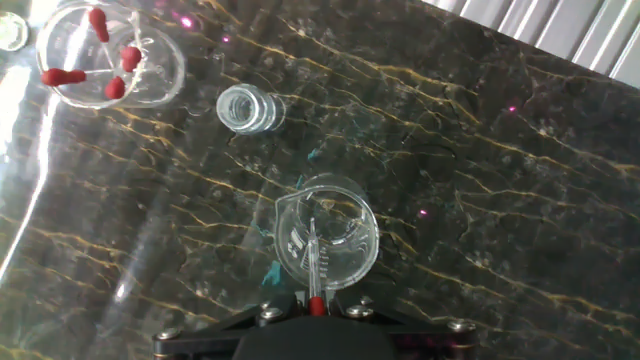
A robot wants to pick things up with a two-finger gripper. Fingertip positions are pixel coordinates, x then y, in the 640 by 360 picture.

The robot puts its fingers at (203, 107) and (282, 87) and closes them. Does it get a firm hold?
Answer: Yes

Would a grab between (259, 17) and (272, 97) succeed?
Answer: No

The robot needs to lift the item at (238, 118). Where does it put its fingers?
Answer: [[244, 142], [248, 73]]

